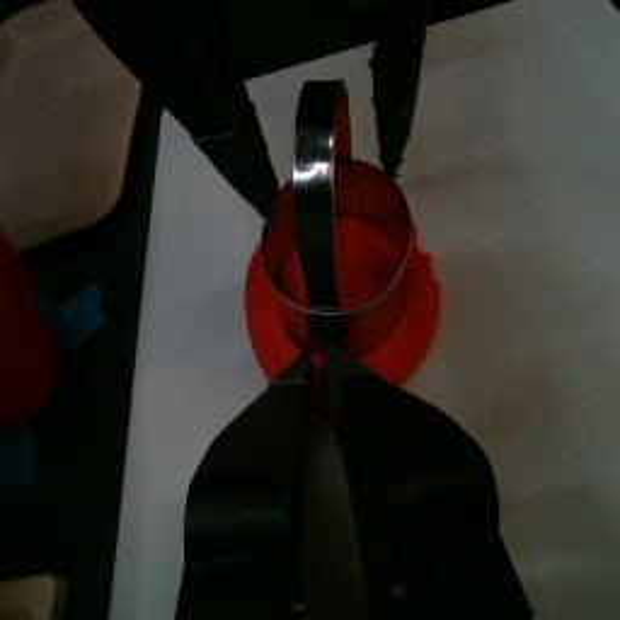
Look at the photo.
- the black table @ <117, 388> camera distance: 17 centimeters
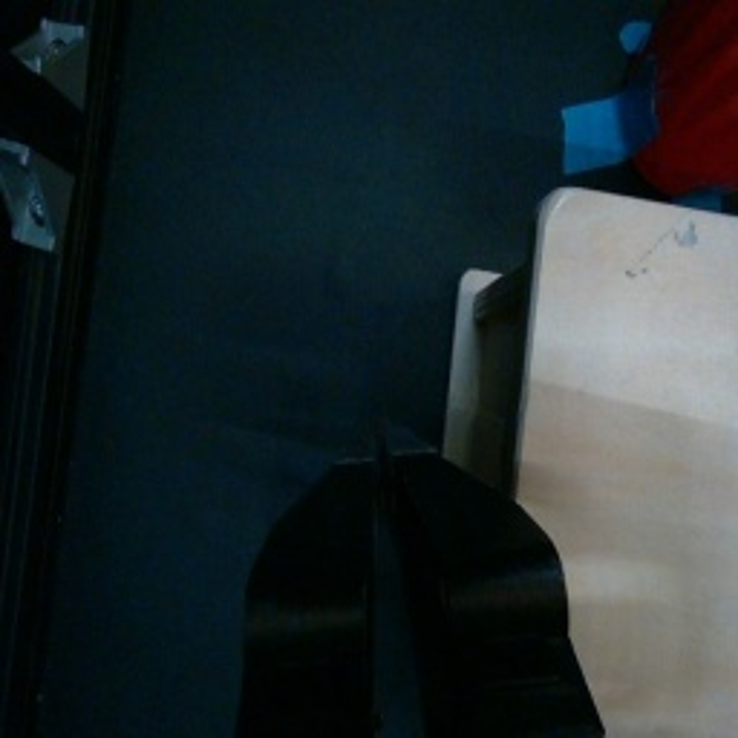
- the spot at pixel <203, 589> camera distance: 23 centimeters
